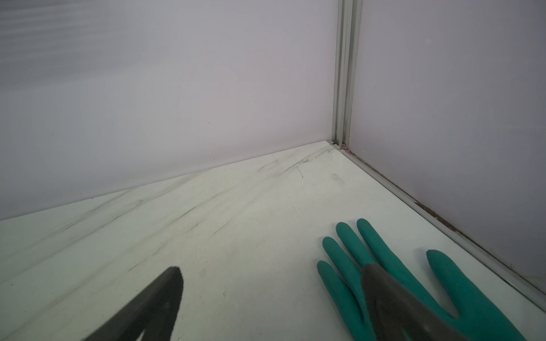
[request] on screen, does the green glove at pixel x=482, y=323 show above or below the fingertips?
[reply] below
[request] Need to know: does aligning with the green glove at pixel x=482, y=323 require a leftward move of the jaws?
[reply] no
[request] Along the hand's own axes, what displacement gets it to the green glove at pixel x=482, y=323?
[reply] right by 0.158 m; down by 0.074 m; forward by 0.017 m
